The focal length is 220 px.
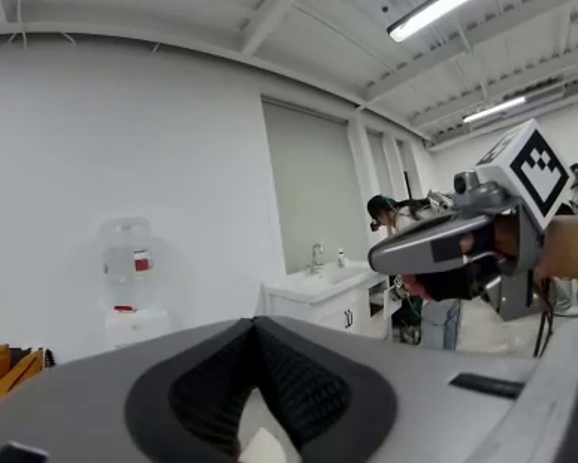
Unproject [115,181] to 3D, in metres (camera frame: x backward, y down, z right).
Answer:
(-1.057, -0.282, -1.013)

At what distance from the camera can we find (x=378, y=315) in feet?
5.898

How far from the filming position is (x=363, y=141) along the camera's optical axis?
115.18 inches

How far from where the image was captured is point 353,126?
9.591 feet

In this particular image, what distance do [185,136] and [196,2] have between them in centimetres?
104.1

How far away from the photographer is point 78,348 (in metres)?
0.856

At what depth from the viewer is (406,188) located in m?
3.686

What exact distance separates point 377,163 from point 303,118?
1.563 metres

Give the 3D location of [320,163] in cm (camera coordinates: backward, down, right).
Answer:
(-246.0, -74.8, 36.3)

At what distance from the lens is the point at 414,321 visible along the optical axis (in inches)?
76.98

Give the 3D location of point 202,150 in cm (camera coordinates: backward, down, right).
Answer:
(-143.1, -57.4, -59.8)

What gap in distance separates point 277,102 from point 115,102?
1571mm

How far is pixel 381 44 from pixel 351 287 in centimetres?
234.8

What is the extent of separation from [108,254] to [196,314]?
686 mm

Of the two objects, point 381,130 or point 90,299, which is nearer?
point 90,299

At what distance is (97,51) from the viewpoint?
3.028 feet

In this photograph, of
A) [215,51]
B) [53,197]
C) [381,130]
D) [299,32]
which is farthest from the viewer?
[381,130]

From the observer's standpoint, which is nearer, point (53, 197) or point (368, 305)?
point (53, 197)

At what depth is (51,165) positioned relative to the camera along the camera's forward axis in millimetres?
804

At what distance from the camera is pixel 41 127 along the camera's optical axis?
2.429 feet

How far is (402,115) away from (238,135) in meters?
3.280

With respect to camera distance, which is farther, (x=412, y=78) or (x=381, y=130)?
(x=381, y=130)

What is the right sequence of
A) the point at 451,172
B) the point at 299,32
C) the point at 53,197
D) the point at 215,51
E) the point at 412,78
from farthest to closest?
the point at 451,172 > the point at 412,78 > the point at 299,32 > the point at 215,51 > the point at 53,197
